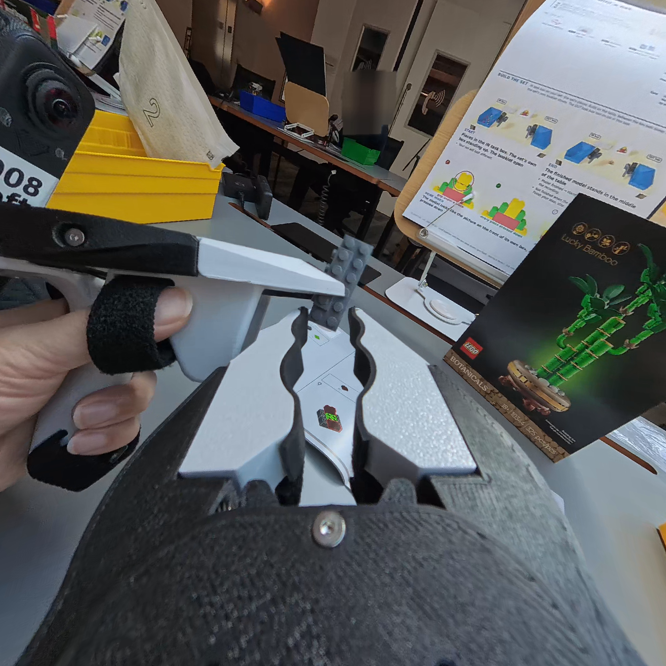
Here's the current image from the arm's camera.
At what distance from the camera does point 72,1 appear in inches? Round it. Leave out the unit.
32
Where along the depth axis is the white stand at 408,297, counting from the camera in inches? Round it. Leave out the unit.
23
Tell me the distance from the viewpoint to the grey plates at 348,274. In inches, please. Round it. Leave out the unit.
6
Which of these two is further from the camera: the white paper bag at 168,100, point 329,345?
white paper bag at 168,100
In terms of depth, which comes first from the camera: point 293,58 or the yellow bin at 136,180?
yellow bin at 136,180
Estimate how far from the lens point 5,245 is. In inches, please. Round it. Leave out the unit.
3
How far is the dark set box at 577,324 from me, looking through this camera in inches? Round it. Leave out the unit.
12
